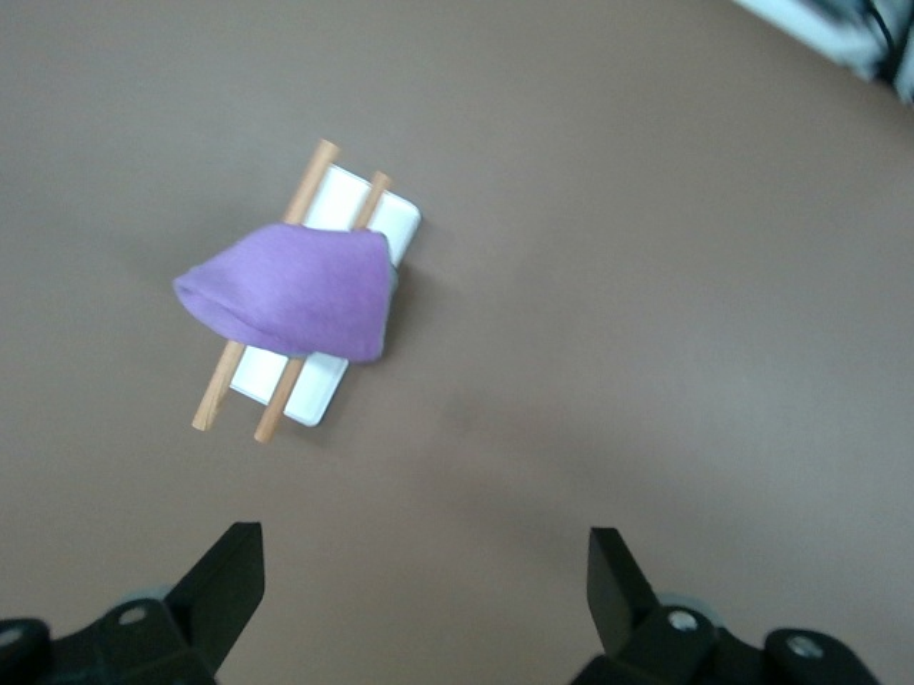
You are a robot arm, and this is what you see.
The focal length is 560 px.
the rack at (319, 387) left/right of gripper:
left
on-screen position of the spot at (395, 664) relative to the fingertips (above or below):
below
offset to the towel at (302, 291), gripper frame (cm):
left: 11.1, then up: 8.3, then forward: 26.3
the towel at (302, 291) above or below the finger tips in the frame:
above
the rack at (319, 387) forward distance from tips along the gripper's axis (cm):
38.7
